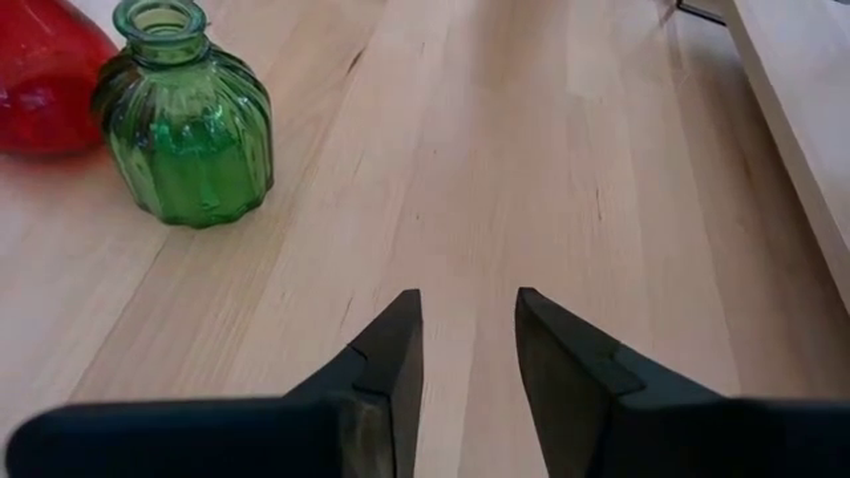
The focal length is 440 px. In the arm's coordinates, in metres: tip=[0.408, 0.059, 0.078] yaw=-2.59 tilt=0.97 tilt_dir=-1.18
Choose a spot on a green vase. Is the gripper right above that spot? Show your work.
Green vase: pixel (181, 106)
Spot straight below the gripper: (405, 396)
Offset right in the picture ≈ -0.095 m
Offset up in the picture ≈ 0.080 m
Picture right, in the arm's axes = (cos(yaw), sin(yaw)) = (cos(-2.59), sin(-2.59)) = (-0.852, -0.524)
Picture up, in the arm's axes = (-sin(yaw), cos(yaw)) = (0.524, -0.852)
Move = offset right × picture right + offset up × picture up = -0.095 × (-0.852, -0.524) + 0.080 × (0.524, -0.852) = (0.123, -0.018) m
Target = tip + move = (0.408, 0.059) + (0.123, -0.018) = (0.531, 0.041) m
Length of the move = √(0.123² + (-0.018)²) = 0.124 m
Lined up (within 0.02 m)? 0.124 ≥ 0.02, so no
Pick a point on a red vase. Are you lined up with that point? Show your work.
Red vase: pixel (57, 48)
Spot straight below the gripper: (405, 396)
Offset right in the picture ≈ -0.153 m
Offset up in the picture ≈ 0.113 m
Picture right, in the arm's axes = (cos(yaw), sin(yaw)) = (cos(-2.59), sin(-2.59)) = (-0.852, -0.524)
Picture up, in the arm's axes = (-sin(yaw), cos(yaw)) = (0.524, -0.852)
Move = offset right × picture right + offset up × picture up = -0.153 × (-0.852, -0.524) + 0.113 × (0.524, -0.852) = (0.190, -0.016) m
Target = tip + move = (0.408, 0.059) + (0.190, -0.016) = (0.598, 0.043) m
Length of the move = √(0.190² + (-0.016)²) = 0.191 m
Lined up (within 0.02 m)? 0.191 ≥ 0.02, so no
